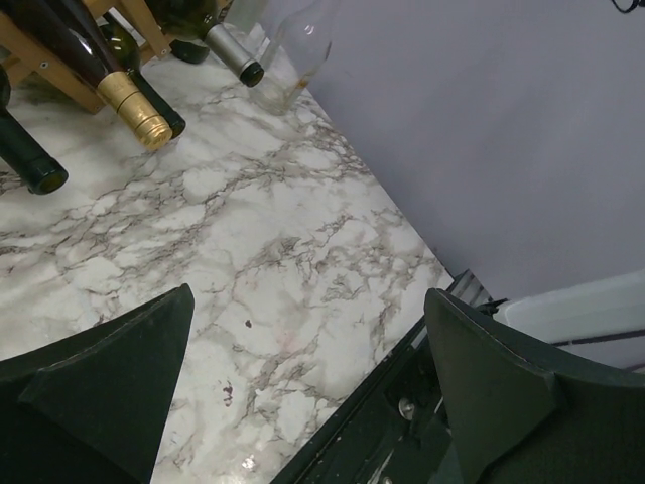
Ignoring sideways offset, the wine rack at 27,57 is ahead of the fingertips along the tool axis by 27.4 cm.
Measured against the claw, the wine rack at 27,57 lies left.
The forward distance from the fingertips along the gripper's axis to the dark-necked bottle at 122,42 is 35.4 cm.
